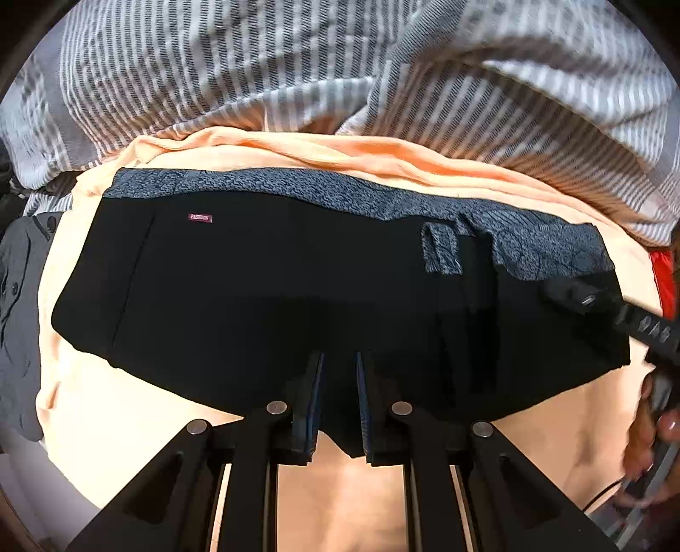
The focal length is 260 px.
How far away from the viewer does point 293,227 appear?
21.9 cm

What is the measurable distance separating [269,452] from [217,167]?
27.3 cm

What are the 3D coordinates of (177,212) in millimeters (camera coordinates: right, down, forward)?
(-153, -73, 211)

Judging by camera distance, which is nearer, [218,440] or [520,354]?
[218,440]

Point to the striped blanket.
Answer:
(213, 64)

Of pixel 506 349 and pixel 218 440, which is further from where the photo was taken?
pixel 506 349

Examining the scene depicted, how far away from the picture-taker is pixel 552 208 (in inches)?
9.80

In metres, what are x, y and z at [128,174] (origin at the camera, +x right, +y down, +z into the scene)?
(-0.255, -0.139, 0.222)

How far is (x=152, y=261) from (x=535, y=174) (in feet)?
1.464

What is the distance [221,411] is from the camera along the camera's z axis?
6.90 inches

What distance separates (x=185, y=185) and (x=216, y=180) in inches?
1.44

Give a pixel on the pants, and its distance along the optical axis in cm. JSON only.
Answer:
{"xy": [298, 297], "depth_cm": 20.3}

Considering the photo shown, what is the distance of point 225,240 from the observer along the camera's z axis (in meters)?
0.208

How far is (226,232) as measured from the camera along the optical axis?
0.210 meters

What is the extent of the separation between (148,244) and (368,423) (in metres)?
0.245

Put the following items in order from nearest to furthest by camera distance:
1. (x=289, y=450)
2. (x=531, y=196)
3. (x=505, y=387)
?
(x=289, y=450)
(x=505, y=387)
(x=531, y=196)

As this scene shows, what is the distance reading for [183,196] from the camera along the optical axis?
21.4 cm

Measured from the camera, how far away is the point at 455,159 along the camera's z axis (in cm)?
26.0

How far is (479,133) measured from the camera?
8.57 inches
